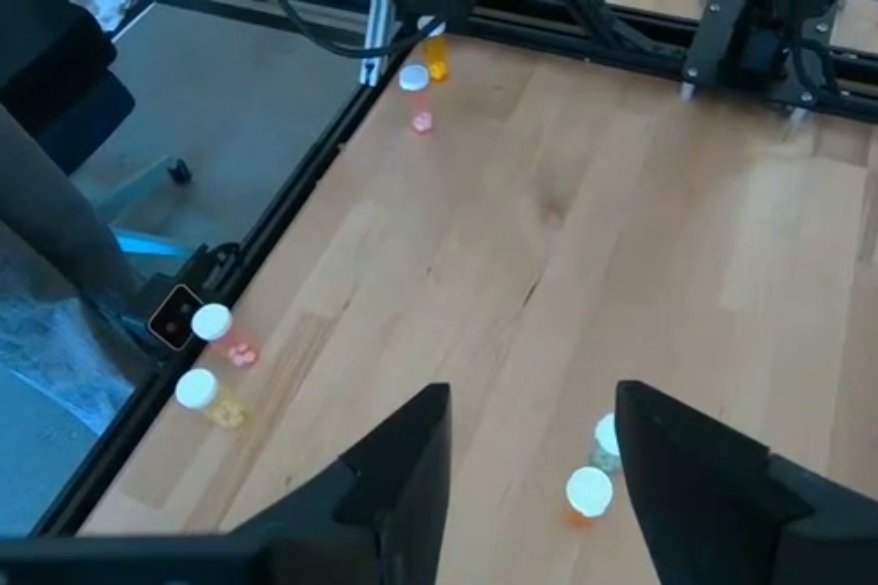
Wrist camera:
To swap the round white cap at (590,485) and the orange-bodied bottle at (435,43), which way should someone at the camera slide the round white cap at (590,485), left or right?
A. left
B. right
A
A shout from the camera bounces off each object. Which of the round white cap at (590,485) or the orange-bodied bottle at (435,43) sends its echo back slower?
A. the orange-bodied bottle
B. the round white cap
A
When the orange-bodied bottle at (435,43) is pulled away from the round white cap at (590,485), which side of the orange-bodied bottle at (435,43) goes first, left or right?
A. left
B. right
A
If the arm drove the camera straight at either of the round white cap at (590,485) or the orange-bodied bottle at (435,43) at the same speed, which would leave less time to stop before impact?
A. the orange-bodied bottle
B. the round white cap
B
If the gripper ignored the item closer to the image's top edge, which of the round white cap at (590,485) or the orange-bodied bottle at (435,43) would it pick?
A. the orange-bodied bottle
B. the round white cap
B
